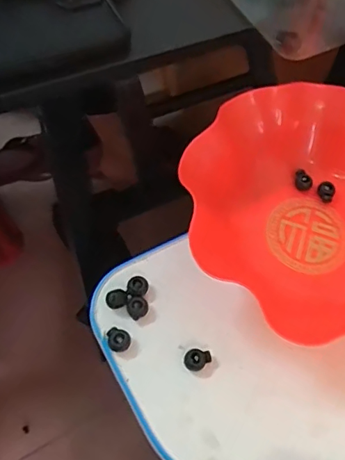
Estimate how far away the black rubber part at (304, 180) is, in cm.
44.9
